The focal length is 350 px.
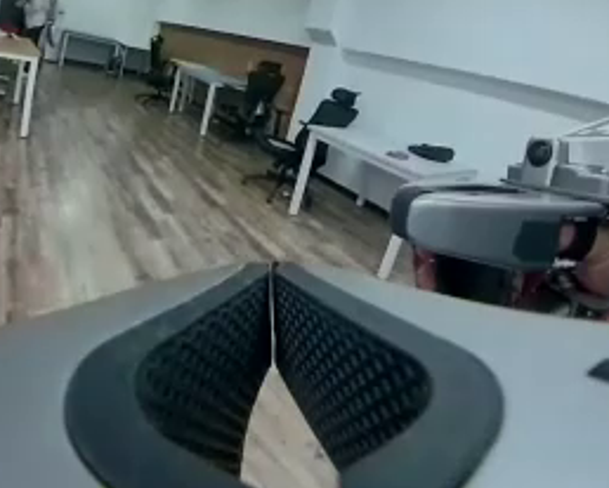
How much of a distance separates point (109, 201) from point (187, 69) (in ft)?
10.31

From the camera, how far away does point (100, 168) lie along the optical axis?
2.50 metres

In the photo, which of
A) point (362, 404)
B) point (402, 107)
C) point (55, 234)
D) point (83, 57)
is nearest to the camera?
point (362, 404)

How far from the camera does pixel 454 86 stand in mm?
2578

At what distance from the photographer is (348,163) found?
3.54m

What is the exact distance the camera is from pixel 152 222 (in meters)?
2.16

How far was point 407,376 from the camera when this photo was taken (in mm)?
88

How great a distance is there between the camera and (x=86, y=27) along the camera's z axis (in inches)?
178.26

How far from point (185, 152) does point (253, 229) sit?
5.012 ft

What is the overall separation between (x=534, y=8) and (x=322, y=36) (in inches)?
81.53

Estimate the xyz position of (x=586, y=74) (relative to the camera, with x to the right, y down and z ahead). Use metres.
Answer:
(1.920, -0.920, 1.869)

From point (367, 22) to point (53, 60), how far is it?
18.900 feet

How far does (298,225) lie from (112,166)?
157.0cm

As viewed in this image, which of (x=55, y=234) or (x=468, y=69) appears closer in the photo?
(x=55, y=234)

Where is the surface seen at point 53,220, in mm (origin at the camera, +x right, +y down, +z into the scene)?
(-1399, -30, 1779)

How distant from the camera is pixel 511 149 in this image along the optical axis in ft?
7.95

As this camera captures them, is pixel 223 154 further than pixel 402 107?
Yes

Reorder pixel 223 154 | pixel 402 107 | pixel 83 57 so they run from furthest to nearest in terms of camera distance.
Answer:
pixel 83 57 > pixel 223 154 > pixel 402 107

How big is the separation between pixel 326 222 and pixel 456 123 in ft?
4.31

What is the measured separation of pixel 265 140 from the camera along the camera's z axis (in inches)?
117.28

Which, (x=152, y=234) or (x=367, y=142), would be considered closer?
(x=152, y=234)

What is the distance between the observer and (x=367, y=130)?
3.21 meters

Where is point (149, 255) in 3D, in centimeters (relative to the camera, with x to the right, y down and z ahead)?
(-81.8, 10.1, 188.0)
